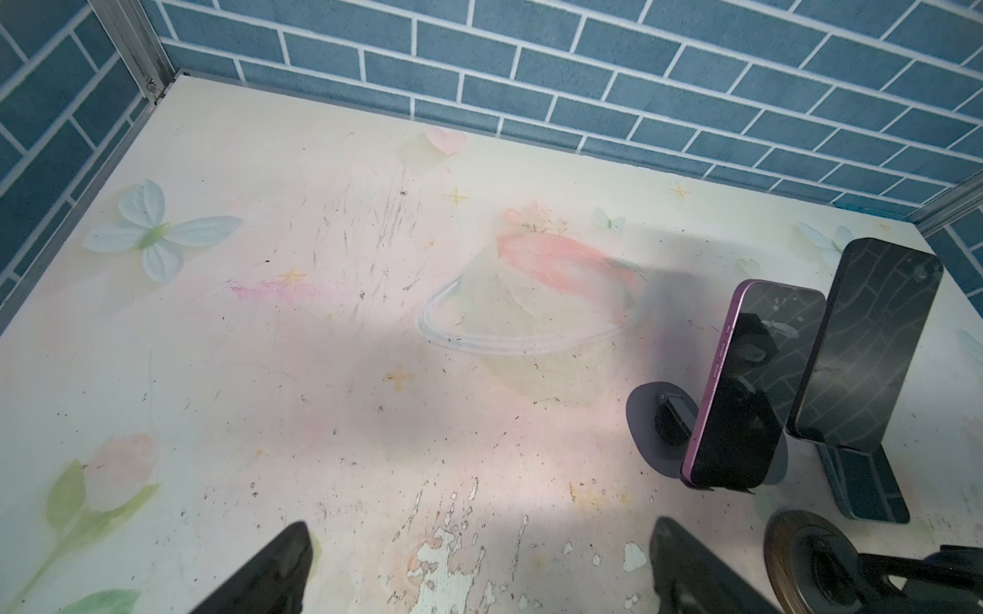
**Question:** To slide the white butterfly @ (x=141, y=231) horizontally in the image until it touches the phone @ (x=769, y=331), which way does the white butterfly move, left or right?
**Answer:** Right

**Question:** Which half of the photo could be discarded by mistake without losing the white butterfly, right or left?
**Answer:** Right

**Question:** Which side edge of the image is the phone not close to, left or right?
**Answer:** Left

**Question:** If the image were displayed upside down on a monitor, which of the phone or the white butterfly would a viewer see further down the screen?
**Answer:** The white butterfly

